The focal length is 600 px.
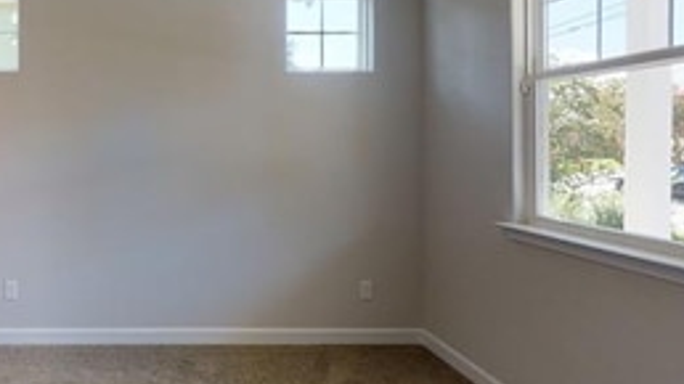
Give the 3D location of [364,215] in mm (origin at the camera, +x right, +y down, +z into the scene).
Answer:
(67, 132, 3989)

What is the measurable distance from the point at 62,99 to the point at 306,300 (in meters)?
1.97

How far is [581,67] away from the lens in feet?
9.40

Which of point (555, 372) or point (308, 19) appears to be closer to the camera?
point (555, 372)

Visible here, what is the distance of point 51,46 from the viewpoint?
10.7 feet

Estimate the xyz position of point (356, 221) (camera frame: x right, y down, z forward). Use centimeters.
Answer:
(2, 17, 397)

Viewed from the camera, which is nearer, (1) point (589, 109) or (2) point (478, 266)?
(1) point (589, 109)

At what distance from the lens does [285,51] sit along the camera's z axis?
3.74 m

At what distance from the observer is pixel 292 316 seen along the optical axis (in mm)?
3889

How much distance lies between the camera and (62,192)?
3368 mm

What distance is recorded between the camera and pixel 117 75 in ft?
11.2

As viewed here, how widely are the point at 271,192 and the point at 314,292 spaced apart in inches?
26.9

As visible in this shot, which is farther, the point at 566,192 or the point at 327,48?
the point at 327,48

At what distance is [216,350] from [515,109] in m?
2.10

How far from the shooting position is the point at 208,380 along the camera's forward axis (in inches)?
126

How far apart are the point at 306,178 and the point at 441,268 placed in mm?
924

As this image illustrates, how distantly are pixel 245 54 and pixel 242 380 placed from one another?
1899 millimetres

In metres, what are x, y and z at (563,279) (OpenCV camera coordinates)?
(0.82, 0.34, 2.90)

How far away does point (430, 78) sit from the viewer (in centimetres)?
393

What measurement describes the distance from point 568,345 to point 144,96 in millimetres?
2437

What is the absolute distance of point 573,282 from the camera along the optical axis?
2839 mm
